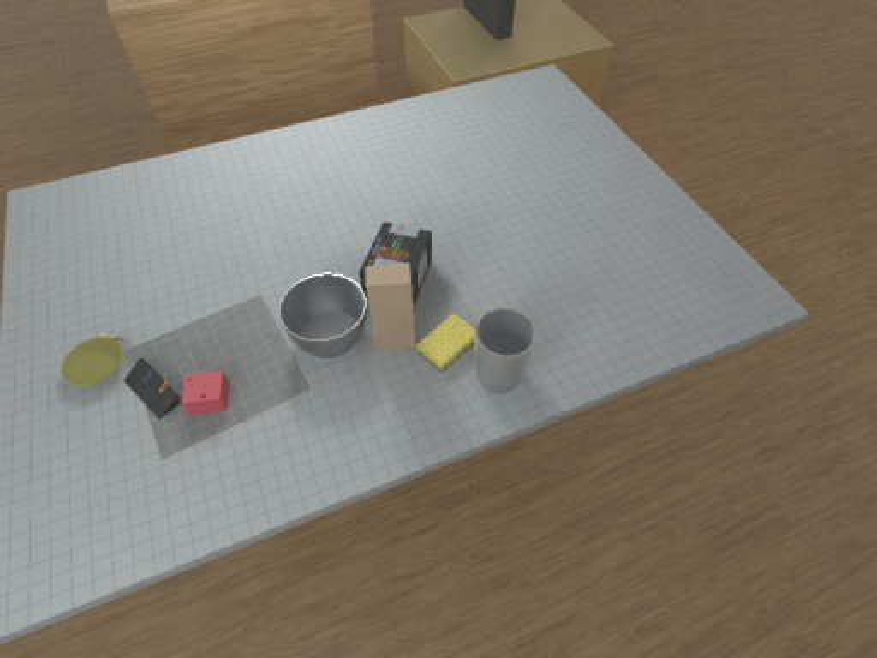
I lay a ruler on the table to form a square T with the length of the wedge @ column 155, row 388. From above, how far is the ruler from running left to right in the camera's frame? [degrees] 48
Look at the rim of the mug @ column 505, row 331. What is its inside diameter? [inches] 4
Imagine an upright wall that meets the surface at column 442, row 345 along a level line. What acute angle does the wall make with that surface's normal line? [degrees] 0
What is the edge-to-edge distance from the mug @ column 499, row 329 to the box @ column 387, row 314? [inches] 5
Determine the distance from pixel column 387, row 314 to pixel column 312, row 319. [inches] 8
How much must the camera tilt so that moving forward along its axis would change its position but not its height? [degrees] 54
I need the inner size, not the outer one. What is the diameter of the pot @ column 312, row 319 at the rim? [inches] 6
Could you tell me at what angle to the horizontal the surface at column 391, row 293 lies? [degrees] 89
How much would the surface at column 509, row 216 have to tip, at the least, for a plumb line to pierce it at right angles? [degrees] 0
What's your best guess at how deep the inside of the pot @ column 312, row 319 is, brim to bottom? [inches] 3
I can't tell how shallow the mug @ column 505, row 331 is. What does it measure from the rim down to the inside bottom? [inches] 5
